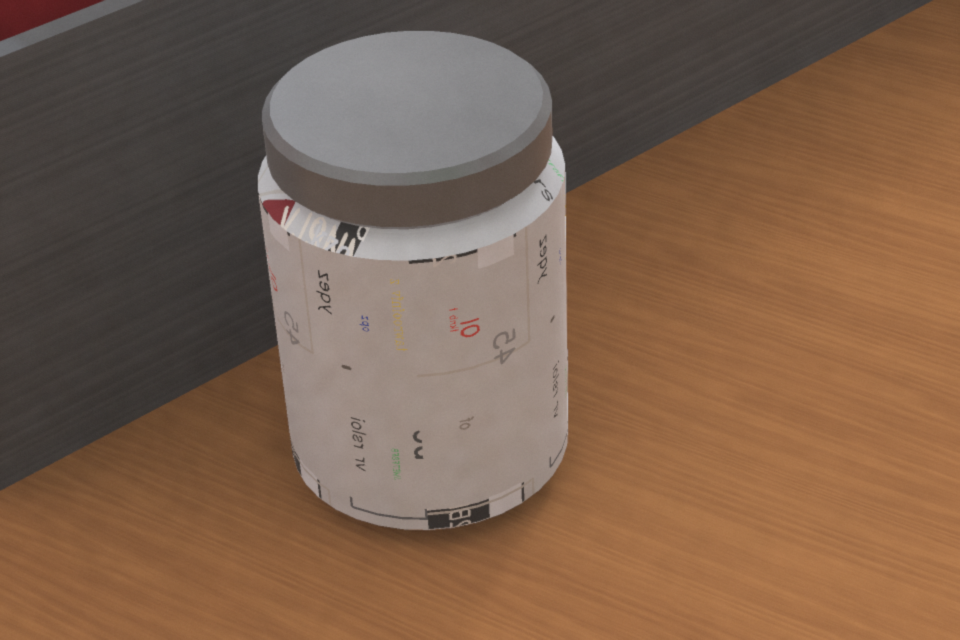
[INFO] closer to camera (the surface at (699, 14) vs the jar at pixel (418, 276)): The jar at pixel (418, 276)
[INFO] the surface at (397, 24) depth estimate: 0.516 meters
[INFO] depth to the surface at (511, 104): 0.433 meters
